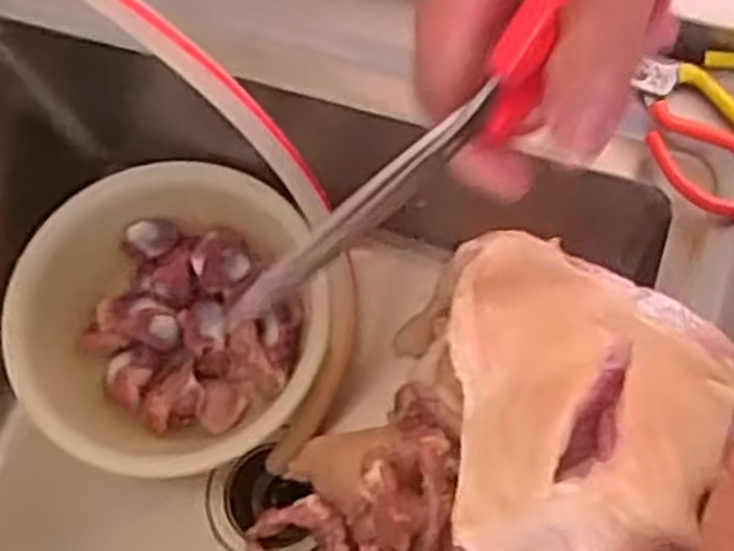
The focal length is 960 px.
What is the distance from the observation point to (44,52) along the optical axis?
2.472 ft

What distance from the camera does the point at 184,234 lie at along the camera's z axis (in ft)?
2.741

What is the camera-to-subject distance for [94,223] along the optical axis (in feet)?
2.764

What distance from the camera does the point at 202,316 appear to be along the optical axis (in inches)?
33.10

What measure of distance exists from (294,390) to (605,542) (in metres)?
0.583

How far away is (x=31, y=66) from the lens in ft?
2.498

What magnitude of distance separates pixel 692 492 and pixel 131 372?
625 mm

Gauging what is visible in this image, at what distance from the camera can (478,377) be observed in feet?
0.915

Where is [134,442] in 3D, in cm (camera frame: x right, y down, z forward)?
(-18.4, 13.6, 82.3)

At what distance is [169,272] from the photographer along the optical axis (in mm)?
837

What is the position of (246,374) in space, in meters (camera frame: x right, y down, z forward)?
(-0.098, 0.084, 0.842)

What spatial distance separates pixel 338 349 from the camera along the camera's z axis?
848 mm

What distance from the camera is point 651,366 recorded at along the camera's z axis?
0.908 feet

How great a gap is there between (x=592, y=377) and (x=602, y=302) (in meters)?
0.027

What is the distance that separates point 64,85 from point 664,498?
2.090 ft

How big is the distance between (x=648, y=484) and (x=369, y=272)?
600 millimetres

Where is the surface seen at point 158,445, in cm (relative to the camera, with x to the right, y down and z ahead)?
(-16.5, 13.9, 82.5)
